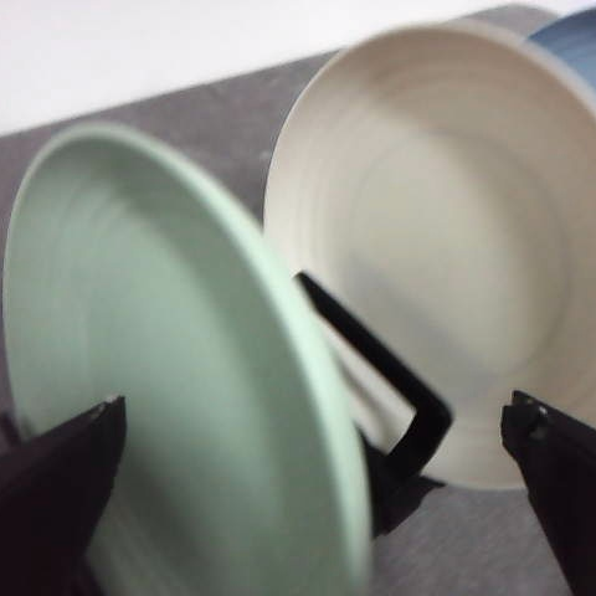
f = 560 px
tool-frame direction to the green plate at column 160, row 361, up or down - down
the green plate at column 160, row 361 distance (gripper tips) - 9.7 centimetres
